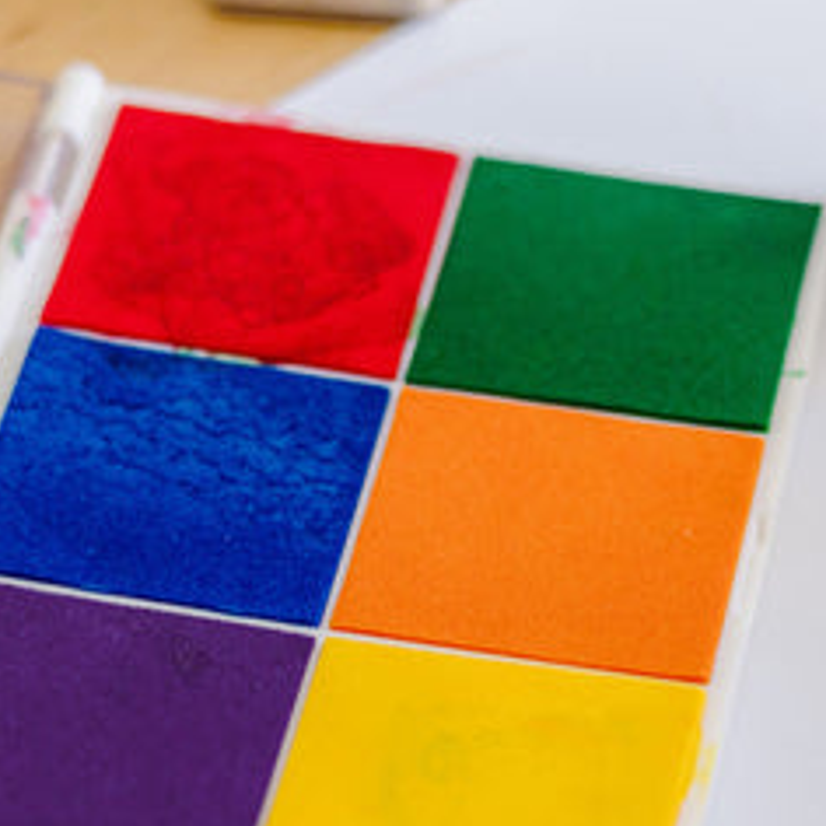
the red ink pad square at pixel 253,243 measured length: 6.2 centimeters.
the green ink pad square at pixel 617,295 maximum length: 6.2 centimeters.
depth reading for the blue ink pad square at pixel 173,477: 58.7 centimeters.
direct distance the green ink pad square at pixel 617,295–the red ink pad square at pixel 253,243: 6.4 centimeters.
